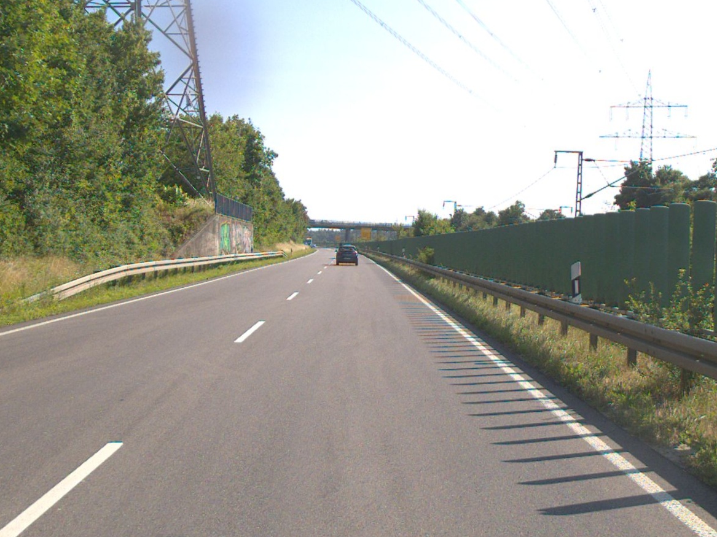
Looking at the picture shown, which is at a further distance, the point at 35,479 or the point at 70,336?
the point at 70,336

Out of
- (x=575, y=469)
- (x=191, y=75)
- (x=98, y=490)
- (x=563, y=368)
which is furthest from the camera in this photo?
(x=191, y=75)

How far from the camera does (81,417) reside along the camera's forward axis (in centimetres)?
883

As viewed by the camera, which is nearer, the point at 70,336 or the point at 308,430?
the point at 308,430

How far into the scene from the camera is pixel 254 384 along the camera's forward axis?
1091cm

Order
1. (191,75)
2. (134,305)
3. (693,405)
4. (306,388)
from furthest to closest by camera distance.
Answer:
(191,75)
(134,305)
(306,388)
(693,405)

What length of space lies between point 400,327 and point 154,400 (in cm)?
945

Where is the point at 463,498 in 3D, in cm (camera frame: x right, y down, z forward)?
(65, 135, 614)

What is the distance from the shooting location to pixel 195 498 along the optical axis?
6.16 meters

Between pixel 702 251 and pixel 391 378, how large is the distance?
377 cm

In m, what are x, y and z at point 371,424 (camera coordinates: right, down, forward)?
(0.11, 1.28, 8.56)

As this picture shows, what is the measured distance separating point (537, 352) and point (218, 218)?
127 ft

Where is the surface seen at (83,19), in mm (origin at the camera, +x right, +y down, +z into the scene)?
(-10763, -9315, 38939)

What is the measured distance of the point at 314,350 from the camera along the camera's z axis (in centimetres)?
1456

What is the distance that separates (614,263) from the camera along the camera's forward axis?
42.8 ft

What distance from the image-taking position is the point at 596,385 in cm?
1096

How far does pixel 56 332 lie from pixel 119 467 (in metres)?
10.2

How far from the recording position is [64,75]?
26.8m

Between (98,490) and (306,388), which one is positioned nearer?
(98,490)

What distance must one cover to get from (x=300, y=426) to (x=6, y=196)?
23.2m

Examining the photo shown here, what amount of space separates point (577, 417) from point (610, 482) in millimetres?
2485

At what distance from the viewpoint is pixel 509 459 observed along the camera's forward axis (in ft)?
23.8

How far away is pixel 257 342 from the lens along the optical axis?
1554cm
